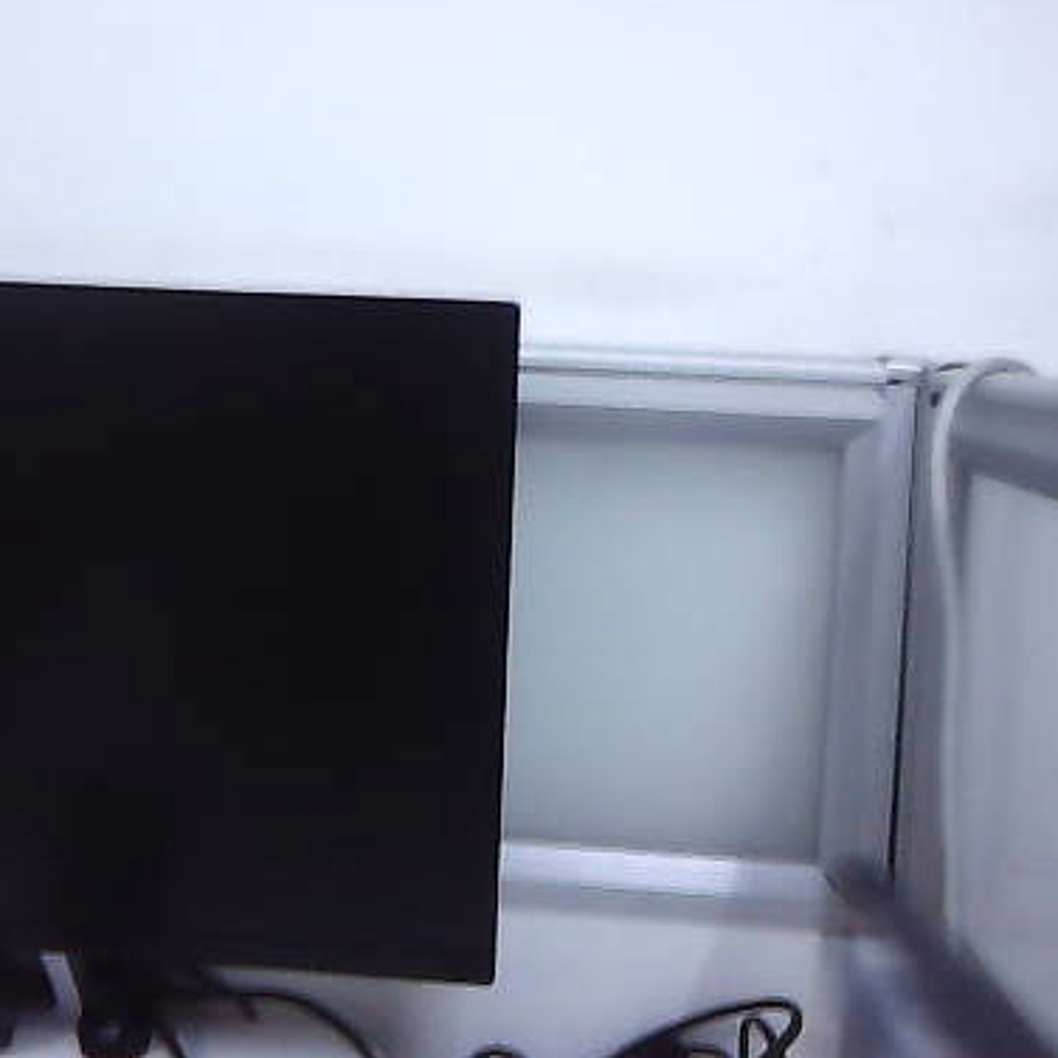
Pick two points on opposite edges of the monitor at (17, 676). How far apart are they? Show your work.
True span ≈ 32.0 cm
Endpoints: (6, 950), (33, 284)
Apparent span = √((33 − 6)² + (950 − 284)²) = 667 px
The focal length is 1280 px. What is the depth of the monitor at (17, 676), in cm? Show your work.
Depth = focal length × true span ÷ apparent span = 1280 × 32.0 ÷ 667 = 61.4 cm
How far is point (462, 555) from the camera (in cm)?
58.7
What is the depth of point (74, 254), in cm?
74.1
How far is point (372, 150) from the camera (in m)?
0.730
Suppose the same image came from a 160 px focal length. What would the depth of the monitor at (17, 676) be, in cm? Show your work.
Depth = focal length × true span ÷ apparent span = 160 × 32.0 ÷ 667 = 7.7 cm
